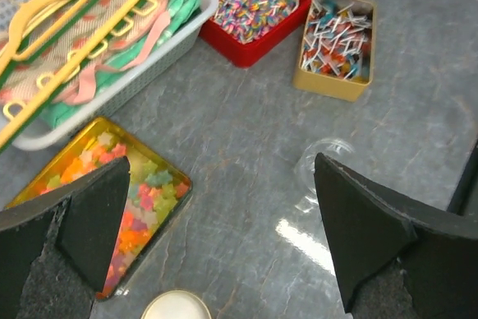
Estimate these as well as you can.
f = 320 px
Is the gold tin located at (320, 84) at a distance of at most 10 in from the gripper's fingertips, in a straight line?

no

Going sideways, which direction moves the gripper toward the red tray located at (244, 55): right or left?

right

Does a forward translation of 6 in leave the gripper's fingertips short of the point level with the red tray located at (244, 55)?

yes

